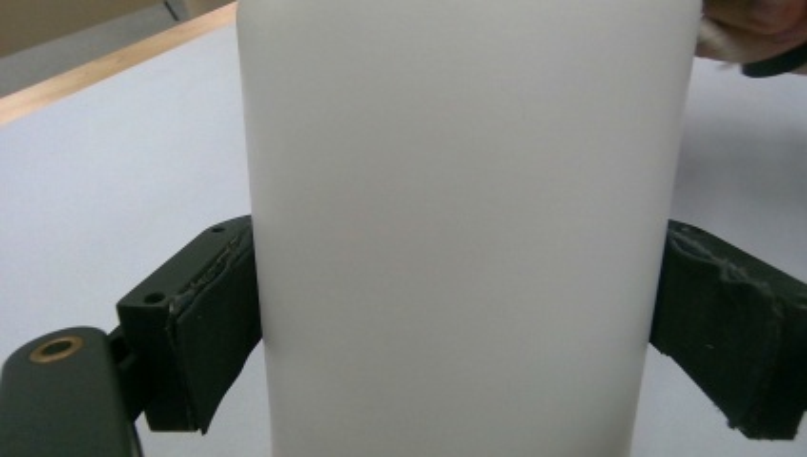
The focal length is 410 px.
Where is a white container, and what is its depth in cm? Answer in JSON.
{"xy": [463, 124], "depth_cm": 5.4}
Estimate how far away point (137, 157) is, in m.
0.257
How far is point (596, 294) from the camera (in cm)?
6.5
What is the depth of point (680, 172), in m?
0.233
